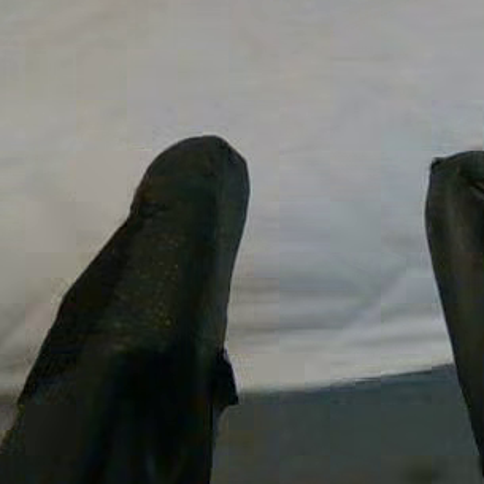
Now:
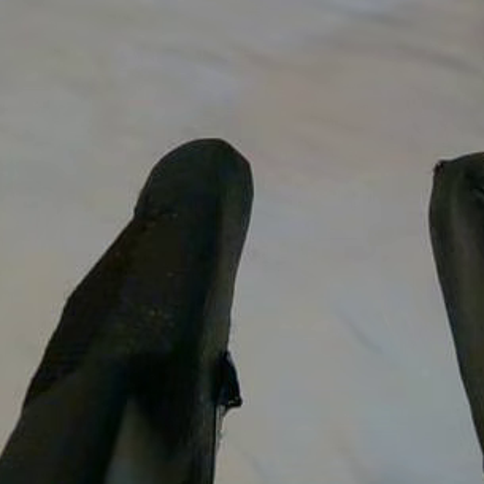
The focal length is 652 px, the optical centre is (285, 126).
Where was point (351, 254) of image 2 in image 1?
[405, 3]
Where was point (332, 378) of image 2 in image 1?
[378, 49]
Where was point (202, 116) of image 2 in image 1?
out of view
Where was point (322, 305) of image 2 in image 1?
[381, 22]
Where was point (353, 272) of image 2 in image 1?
[404, 10]
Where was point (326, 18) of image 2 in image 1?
out of view
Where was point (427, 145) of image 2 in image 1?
out of view
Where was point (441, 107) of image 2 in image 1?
out of view
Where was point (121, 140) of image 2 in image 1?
out of view
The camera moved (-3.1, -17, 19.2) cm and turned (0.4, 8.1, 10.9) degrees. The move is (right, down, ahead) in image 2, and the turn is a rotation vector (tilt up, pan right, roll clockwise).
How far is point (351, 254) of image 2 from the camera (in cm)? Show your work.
Match in image 1: (405, 3)
Lens distortion: small
Without the rotation = (405, 3) rotated by (-0.4, -8.1, -10.9) degrees = (287, -2)
Shift in y = -2 − 254 = -256 px
Pixels from centre = -2 − 126 = -128 px
Depth = (focal length × move down − pixels from centre × move ahead) / shift = (652 × (-17) − (-128) × 19.2) / (-256) = (-11084 − (-2457.6)) / (-256) = -8626.4 / (-256) = 33.7 cm
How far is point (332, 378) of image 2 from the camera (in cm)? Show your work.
Match in image 1: (378, 49)
Lens distortion: small
Without the rotation = (378, 49) rotated by (-0.4, -8.1, -10.9) degrees = (270, 47)
Shift in y = 47 − 378 = -331 px
Pixels from centre = 47 − 126 = -79 px
Depth = (focal length × move down − pixels from centre × move ahead) / shift = (652 × (-17) − (-79) × 19.2) / (-331) = (-11084 − (-1516.8)) / (-331) = -9567.2 / (-331) = 28.9 cm
